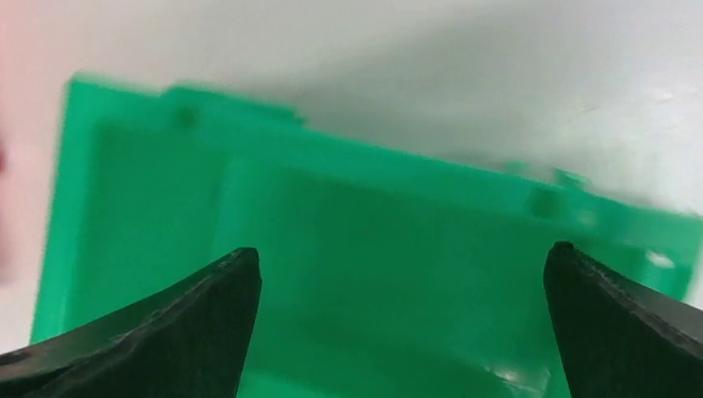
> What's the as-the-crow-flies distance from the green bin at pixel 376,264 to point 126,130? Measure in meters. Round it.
0.10 m
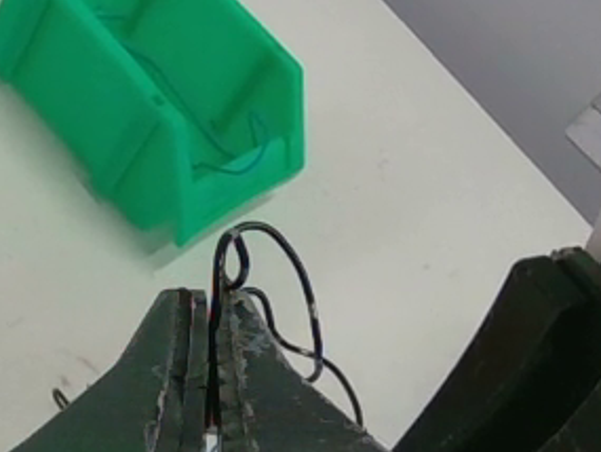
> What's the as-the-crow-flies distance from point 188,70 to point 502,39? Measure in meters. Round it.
0.37 m
